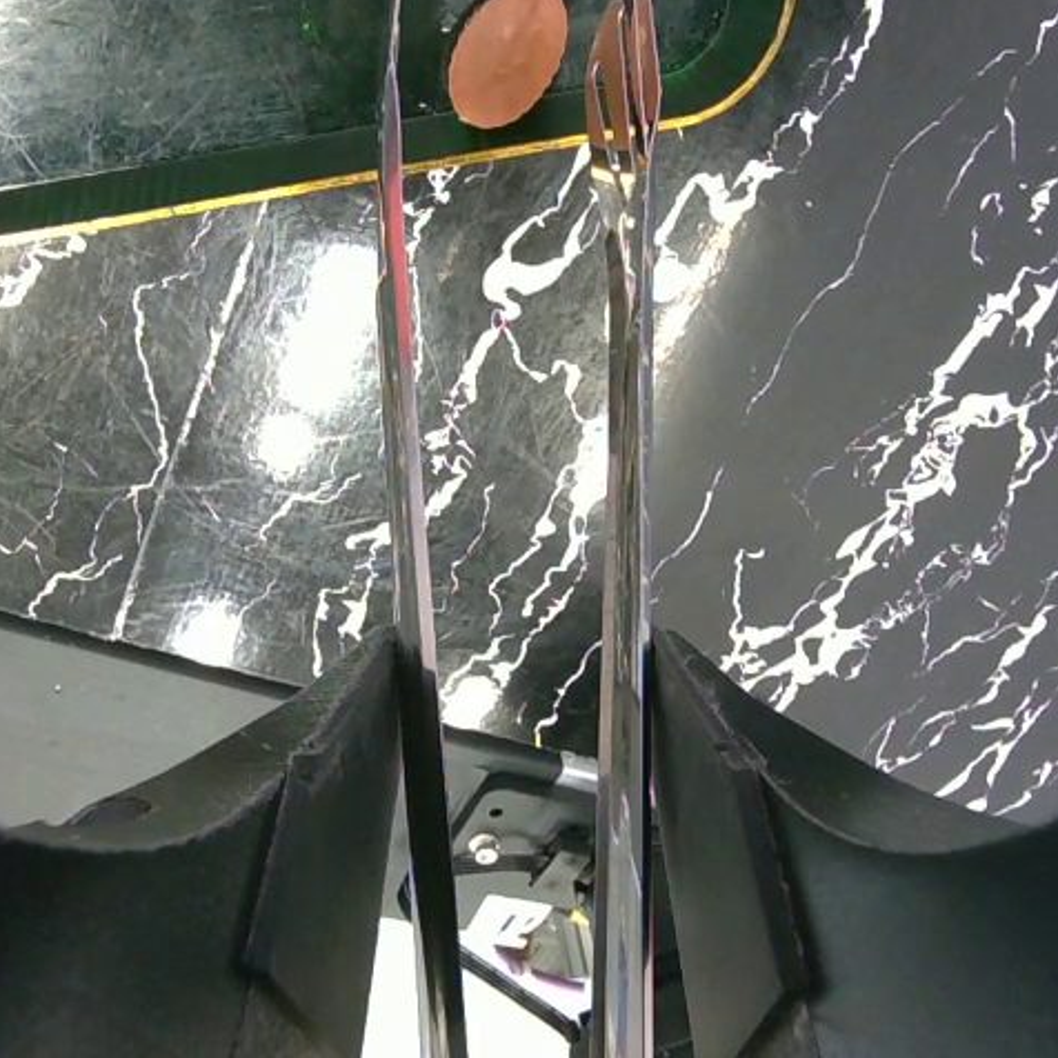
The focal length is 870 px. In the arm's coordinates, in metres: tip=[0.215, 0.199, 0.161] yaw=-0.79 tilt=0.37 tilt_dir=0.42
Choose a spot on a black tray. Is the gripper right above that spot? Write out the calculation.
Black tray: pixel (127, 107)
Going straight down, the gripper lands at: (463, 357)
Offset right in the picture ≈ -0.085 m
Offset up in the picture ≈ 0.076 m
Picture right, in the arm's axes = (cos(yaw), sin(yaw)) = (cos(-0.79), sin(-0.79)) = (0.704, -0.710)
Picture up, in the arm's axes = (-sin(yaw), cos(yaw)) = (0.710, 0.704)
Move = offset right × picture right + offset up × picture up = -0.085 × (0.704, -0.710) + 0.076 × (0.710, 0.704) = (-0.006, 0.114) m
Goal = tip + move = (0.215, 0.199) + (-0.006, 0.114) = (0.209, 0.313) m
Length of the move = √((-0.006)² + 0.114²) = 0.114 m
Lined up (within 0.02 m)? 0.114 ≥ 0.02, so no
